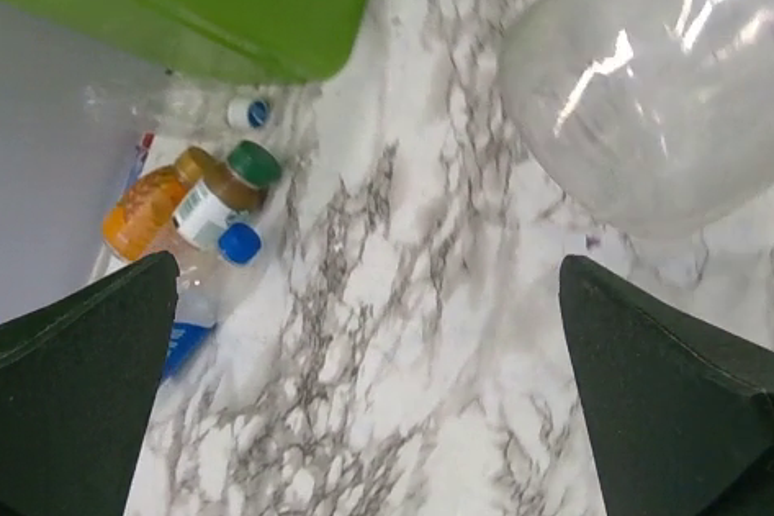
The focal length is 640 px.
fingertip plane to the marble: 77 mm
